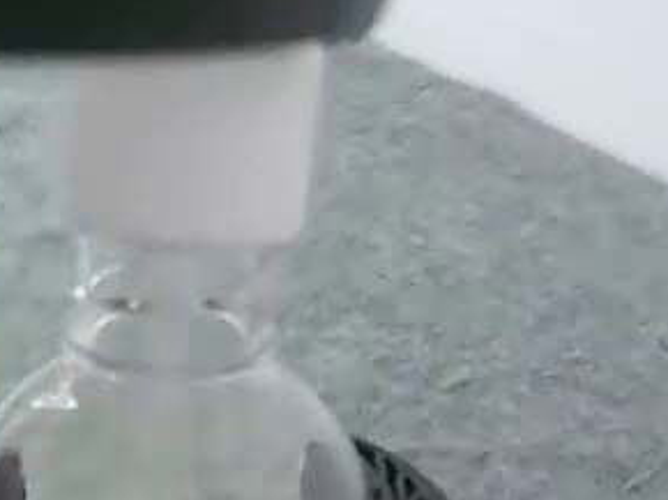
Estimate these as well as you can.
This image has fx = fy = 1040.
Q1. Point (401, 72) further away than point (337, 183)? Yes or no?
A1. yes

Q2. How far does the camera sit from point (309, 342) (cm)?
A2. 32.3

Q3. Guess how far point (563, 169) is from the lens. Use cm.
A3. 42.3

Q4. From the camera, how far is point (464, 252) (cm)?
A4. 37.2

Q5. From where this photo was taken, how far away is point (514, 277) (cm)?
A5. 36.6

